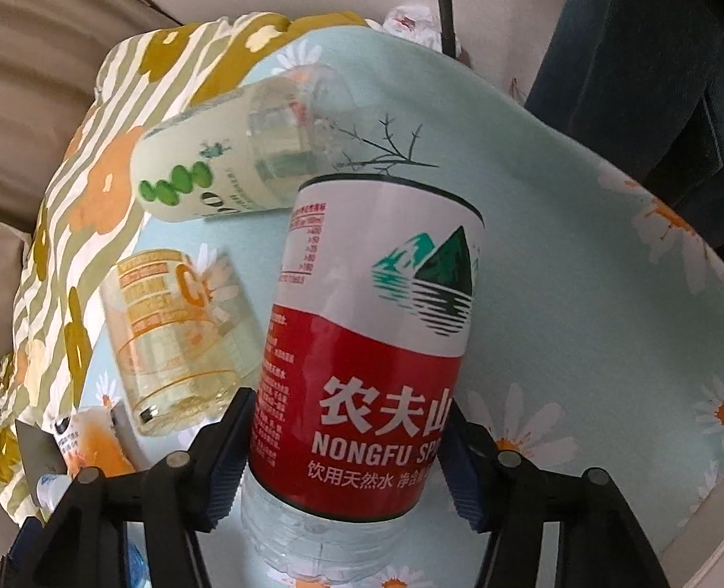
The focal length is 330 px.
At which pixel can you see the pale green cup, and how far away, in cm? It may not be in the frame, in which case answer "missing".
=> (212,168), 12.1 cm
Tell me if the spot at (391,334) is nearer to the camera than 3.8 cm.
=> No
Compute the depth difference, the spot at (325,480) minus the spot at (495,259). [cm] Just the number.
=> -6.3
